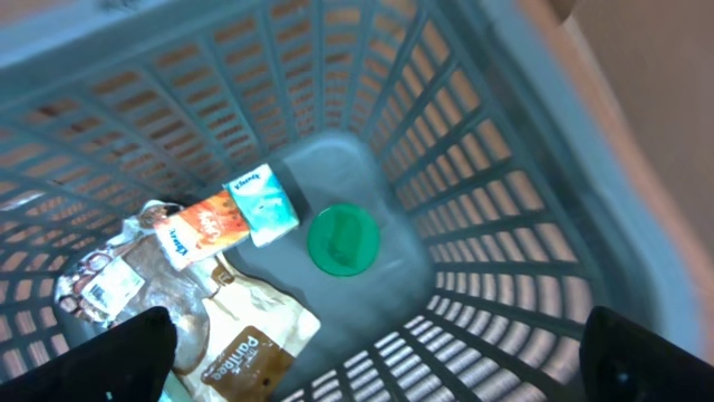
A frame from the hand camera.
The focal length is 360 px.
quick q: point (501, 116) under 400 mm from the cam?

Yes.

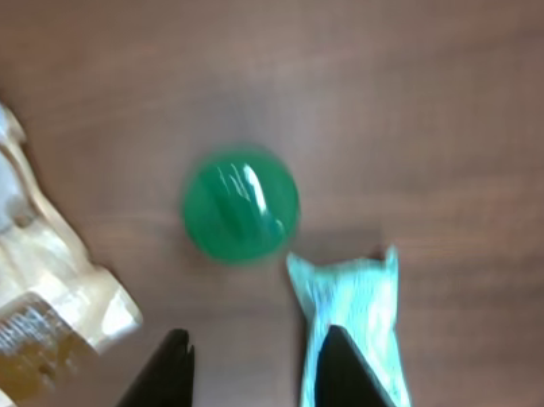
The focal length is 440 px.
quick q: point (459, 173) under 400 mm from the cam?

Yes.

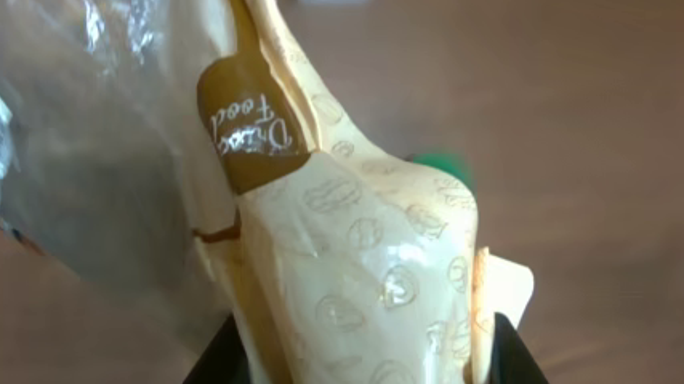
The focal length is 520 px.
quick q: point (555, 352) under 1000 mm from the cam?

Yes.

